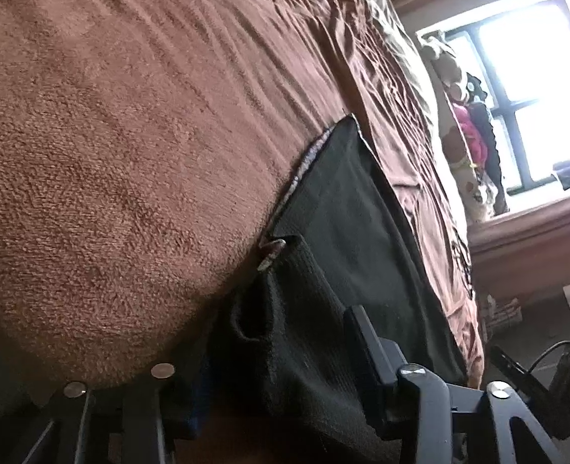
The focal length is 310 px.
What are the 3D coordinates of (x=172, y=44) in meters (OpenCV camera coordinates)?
(-0.063, -0.106, 0.142)

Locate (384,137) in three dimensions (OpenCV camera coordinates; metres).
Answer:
(0.169, -0.160, 0.484)

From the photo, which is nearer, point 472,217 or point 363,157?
point 363,157

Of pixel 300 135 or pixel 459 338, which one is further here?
pixel 459 338

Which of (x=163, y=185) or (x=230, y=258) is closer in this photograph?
(x=163, y=185)

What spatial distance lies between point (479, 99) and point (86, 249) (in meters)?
2.31

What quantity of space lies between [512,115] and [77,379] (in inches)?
115.71

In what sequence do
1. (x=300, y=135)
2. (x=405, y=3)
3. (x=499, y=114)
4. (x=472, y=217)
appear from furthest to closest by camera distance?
(x=499, y=114) → (x=472, y=217) → (x=405, y=3) → (x=300, y=135)

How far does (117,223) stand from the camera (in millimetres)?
95

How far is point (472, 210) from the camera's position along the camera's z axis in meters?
1.64

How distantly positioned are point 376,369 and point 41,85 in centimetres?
14.8

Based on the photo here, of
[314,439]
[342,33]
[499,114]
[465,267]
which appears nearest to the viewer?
[314,439]

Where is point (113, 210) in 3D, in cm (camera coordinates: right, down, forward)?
(-6.0, -0.8, 9.5)

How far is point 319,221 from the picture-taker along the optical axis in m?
0.21

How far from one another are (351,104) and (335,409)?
14.78 inches

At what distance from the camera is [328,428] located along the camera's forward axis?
0.13 meters

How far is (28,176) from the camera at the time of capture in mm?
70

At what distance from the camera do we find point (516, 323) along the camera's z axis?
1599mm

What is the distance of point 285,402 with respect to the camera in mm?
125

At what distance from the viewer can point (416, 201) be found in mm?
541

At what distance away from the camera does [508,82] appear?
183.8 centimetres

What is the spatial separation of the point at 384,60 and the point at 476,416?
955 millimetres

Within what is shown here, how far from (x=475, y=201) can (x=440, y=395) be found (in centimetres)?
192.8
